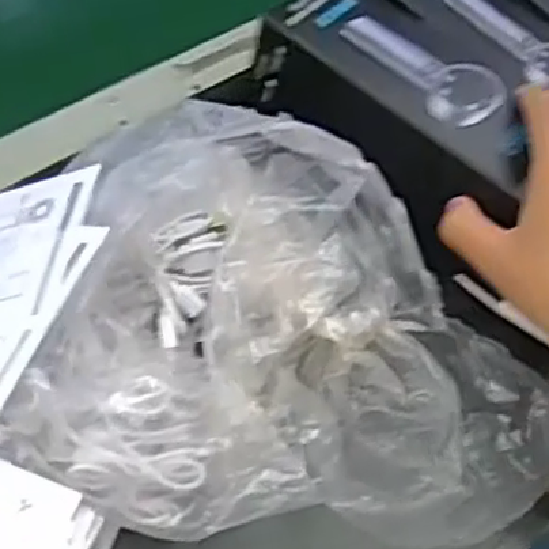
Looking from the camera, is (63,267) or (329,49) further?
(329,49)

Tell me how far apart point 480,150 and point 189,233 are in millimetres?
152

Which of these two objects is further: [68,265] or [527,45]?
[527,45]

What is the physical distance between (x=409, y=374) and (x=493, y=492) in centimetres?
6.5

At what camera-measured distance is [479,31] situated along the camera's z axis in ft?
1.69

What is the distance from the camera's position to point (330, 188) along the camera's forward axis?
42.0 centimetres

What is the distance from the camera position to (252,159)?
43.7 cm

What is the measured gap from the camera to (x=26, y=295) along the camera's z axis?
0.37 metres

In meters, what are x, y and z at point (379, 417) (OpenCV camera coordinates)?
(0.045, 0.062, 0.393)

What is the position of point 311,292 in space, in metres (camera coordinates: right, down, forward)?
(0.016, 0.009, 0.414)

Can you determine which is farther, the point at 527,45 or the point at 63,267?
the point at 527,45

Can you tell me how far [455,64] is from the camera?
0.50m

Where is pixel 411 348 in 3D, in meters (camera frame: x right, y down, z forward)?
(0.062, 0.034, 0.425)

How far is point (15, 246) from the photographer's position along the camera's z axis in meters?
0.39

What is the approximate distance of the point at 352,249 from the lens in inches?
17.19

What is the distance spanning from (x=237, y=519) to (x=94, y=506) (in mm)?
65

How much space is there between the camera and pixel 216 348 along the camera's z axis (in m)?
0.41

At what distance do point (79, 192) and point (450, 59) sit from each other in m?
0.22

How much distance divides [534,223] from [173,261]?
0.543 feet

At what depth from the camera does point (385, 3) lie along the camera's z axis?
0.52 m

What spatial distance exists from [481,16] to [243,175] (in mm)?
182
